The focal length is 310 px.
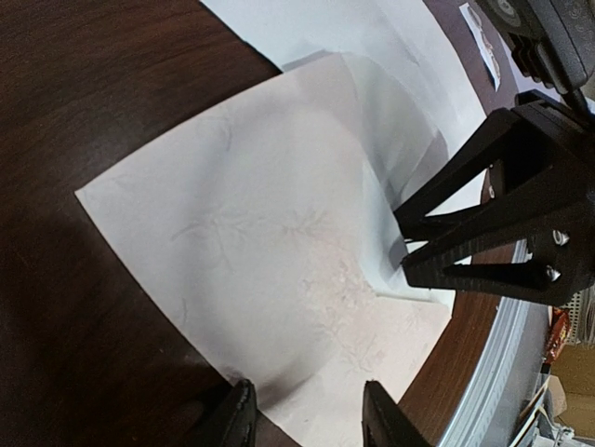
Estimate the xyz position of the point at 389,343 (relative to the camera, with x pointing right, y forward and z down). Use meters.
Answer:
(0.040, 0.141, 0.053)

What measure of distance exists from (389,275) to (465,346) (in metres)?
0.14

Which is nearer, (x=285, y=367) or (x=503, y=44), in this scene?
(x=285, y=367)

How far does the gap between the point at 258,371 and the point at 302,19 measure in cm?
14.0

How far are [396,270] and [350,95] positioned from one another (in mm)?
82

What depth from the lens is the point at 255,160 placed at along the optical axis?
99 millimetres

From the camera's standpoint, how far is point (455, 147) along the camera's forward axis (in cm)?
20.3

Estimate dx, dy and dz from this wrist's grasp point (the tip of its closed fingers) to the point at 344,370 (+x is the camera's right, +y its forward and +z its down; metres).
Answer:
(0.015, 0.030, 0.005)

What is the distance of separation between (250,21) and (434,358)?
0.21 meters

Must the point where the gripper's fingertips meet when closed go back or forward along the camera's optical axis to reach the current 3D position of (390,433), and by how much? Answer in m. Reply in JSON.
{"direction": "back", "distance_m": 0.032}

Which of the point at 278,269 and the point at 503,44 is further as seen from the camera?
the point at 503,44

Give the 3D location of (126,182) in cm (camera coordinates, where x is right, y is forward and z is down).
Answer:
(-4.8, 7.3, -1.3)

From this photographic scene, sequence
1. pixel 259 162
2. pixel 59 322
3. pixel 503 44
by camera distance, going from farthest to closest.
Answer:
pixel 503 44 → pixel 259 162 → pixel 59 322

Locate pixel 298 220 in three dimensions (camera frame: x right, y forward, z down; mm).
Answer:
(-2, 109, -4)

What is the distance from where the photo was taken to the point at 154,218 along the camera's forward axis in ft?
0.26

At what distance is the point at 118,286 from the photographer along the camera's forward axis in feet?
0.23

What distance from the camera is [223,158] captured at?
0.300 feet

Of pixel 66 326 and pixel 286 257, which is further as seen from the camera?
pixel 286 257

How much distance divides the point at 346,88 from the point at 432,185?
0.06m

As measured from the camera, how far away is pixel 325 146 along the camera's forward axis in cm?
11.7

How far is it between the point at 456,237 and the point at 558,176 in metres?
0.04

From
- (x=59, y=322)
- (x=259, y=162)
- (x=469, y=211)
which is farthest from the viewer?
(x=469, y=211)

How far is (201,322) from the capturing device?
0.09 metres

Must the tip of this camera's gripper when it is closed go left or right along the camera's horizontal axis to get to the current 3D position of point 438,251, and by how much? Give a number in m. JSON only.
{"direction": "right", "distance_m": 0.048}

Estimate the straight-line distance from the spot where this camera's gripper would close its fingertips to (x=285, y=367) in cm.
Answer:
1.5

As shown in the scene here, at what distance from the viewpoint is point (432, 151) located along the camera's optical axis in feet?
0.58

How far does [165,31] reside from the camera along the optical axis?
7.8 centimetres
